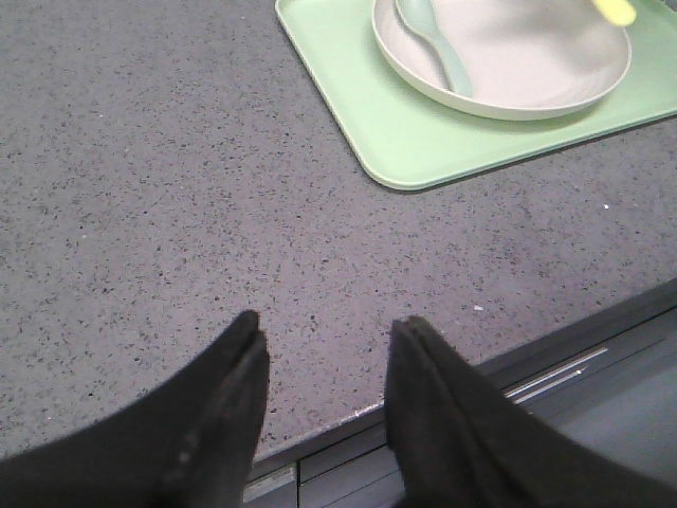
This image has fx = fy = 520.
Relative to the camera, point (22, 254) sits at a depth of 13in.
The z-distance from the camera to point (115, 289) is 13in.
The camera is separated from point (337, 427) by 11in.
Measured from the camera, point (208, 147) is 15in away.
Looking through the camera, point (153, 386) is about 11in away.
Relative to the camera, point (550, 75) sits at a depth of 18in.
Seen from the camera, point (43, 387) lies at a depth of 11in.
